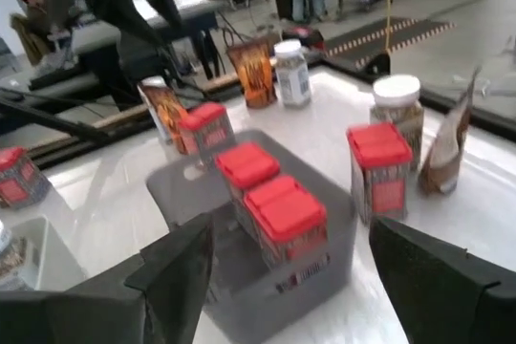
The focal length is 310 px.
**Specify the displacement of the fingertips to the jar seen at (397, 106), resolved along the gripper's left-right, up-down and forward-back axes. Use centimeters. Reply in plain English.**
Approximately 12.6 cm to the right, 0.9 cm up and 22.7 cm forward.

**In this wrist-cam shot, is the packet seen at (447, 143) on the left or the right side of the fingers? Reply in plain English.**
Right, I think.

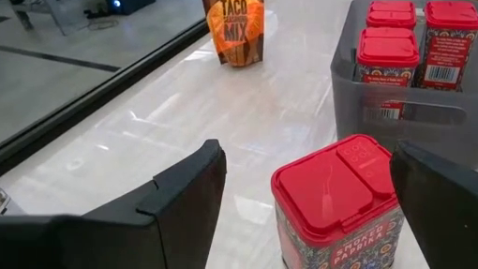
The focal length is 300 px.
**Specify the displacement of the fingertips to the red box seen at (340, 199), resolved along the gripper's left-right, up-down and forward-back axes. Use centimeters. Reply in plain English.**
Approximately 1.7 cm to the right, 3.1 cm down and 1.7 cm forward.

